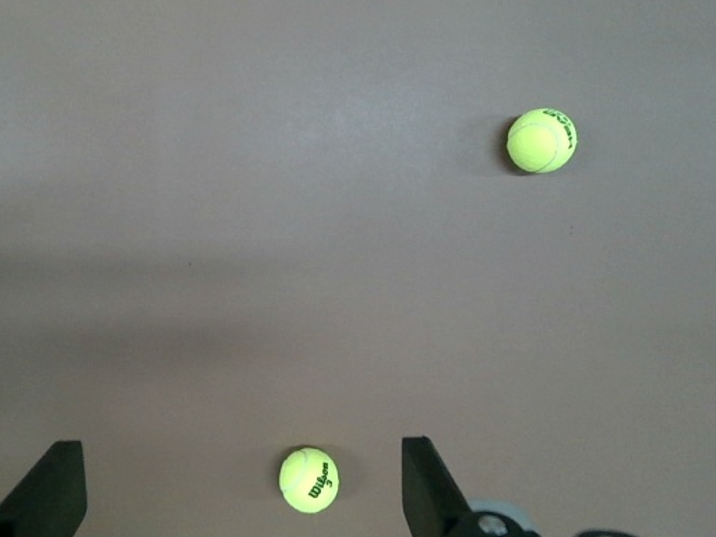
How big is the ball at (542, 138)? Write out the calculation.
Physical size ≈ 6.4 cm
Opposite edges: (542, 109), (542, 172)
Size in the image = 172 − 109 = 63 px
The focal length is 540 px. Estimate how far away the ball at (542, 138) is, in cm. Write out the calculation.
Depth = focal length × physical size ÷ size in the image = 540 × 6.4 ÷ 63 = 54.9 cm
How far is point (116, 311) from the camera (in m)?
0.62
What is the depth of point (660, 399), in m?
0.65
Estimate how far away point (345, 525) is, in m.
0.67
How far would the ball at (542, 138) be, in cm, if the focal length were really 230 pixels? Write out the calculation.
Depth = focal length × physical size ÷ size in the image = 230 × 6.4 ÷ 63 = 23.4 cm
